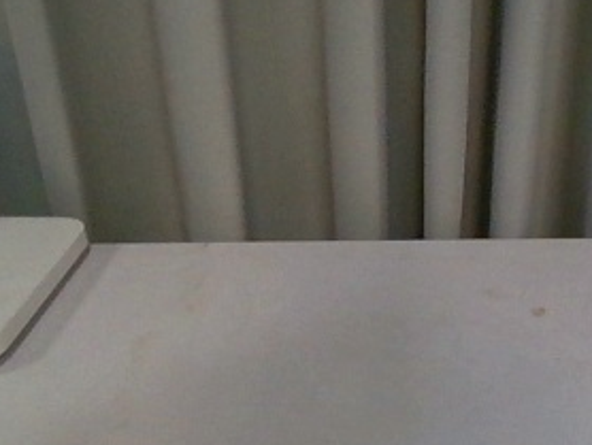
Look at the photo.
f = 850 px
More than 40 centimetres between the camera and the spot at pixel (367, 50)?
Yes.
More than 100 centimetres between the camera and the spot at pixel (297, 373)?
No.
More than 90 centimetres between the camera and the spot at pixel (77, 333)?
No.
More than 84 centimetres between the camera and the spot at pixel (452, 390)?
No.
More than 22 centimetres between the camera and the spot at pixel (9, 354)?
Yes.
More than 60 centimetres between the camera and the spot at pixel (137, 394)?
No.
